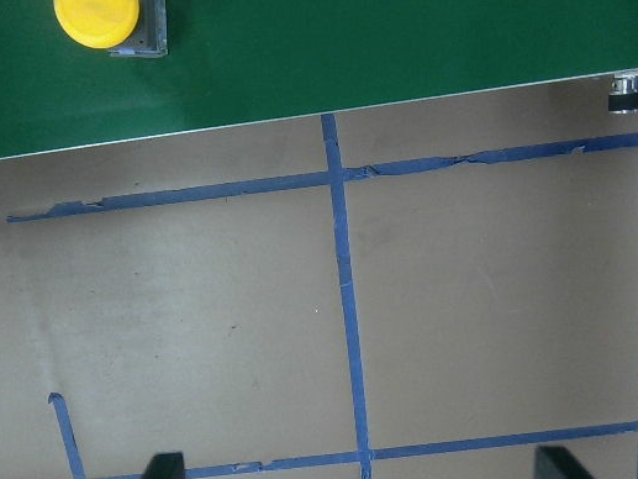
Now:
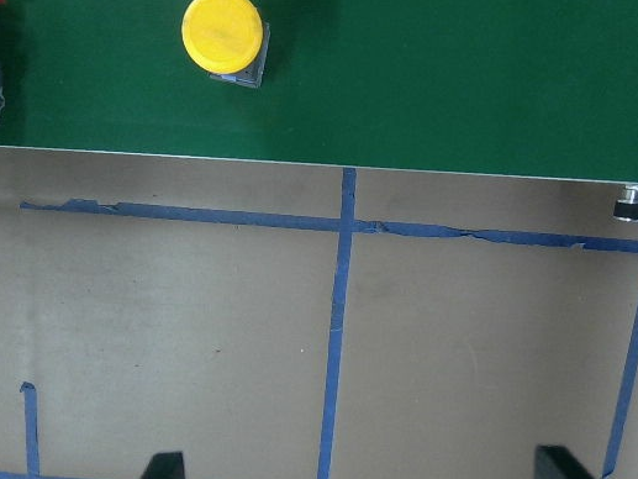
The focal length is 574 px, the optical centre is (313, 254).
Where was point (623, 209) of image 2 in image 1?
[617, 101]
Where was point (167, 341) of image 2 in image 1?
[180, 327]
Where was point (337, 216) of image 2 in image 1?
[325, 168]
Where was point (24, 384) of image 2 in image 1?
[51, 395]
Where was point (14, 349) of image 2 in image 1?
[33, 363]
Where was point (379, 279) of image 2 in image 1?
[380, 224]
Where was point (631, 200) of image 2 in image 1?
[624, 90]
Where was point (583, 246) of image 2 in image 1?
[583, 149]
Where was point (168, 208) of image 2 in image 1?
[153, 193]
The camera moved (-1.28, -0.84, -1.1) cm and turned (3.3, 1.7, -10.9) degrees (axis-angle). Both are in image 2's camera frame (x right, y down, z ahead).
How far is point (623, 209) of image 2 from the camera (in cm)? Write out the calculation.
Same point in image 1: (617, 101)
Lens distortion: small
Without the rotation = (617, 101) rotated by (-3.3, -1.7, 10.9) degrees = (612, 195)
Parallax in y = 195 - 209 = -14 px
Pixels from centre = 195 - 254 = -59 px
Depth = (focal length · move down - pixels from centre · move ahead) / parallax = (574 · (-0.84) - (-59) · (-1.1)) / (-14) = (-482.16 - 64.9) / (-14) = -547.06 / (-14) = 39.1 cm
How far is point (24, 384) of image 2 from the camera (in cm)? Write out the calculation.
Same point in image 1: (51, 395)
Lens distortion: small
Without the rotation = (51, 395) rotated by (-3.3, -1.7, 10.9) degrees = (1, 377)
Parallax in x = 1 - 24 = -23 px
Pixels from centre = 1 - 313 = -312 px
Depth = (focal length · move right - pixels from centre · move ahead) / parallax = (574 · (-1.28) - (-312) · (-1.1)) / (-23) = (-734.72 - 343.2) / (-23) = -1077.92 / (-23) = 46.9 cm
